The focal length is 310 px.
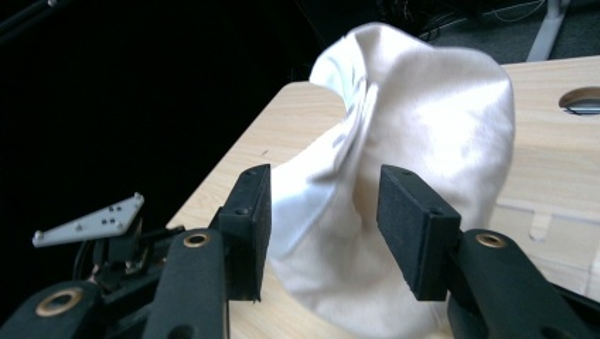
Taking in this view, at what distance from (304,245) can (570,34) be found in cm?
168.5

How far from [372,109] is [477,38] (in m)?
1.736

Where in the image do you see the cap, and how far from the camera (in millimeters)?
[425, 120], 162 millimeters

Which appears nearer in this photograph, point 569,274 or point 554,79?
point 569,274

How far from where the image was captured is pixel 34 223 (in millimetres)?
946

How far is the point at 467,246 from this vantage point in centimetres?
6.7

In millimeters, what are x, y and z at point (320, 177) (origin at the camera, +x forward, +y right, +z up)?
(125, 8, -3)

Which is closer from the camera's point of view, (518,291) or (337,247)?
(518,291)

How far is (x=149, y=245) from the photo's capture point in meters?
0.335

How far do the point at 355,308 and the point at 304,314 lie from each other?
0.600ft

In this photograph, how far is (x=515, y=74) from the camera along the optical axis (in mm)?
416

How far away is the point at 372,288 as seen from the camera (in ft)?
0.540

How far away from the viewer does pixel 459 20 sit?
168.6cm

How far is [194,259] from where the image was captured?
2.43 inches

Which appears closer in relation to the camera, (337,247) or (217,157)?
(337,247)

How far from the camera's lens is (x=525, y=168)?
0.322 meters

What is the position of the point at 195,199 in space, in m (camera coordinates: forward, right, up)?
(0.584, -0.197, -0.058)

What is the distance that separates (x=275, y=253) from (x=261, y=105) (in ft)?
4.831
